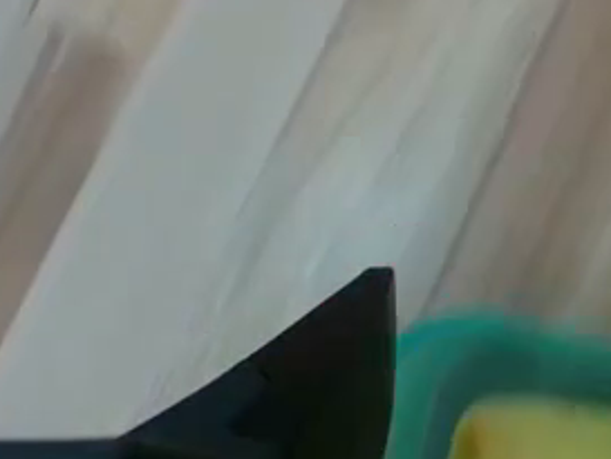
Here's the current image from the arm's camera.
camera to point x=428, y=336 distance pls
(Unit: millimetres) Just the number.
182
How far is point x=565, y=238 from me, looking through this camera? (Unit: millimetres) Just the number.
175
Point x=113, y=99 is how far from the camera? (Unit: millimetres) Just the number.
209
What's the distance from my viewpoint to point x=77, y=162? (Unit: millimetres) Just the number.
210
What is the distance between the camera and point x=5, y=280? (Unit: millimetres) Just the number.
213
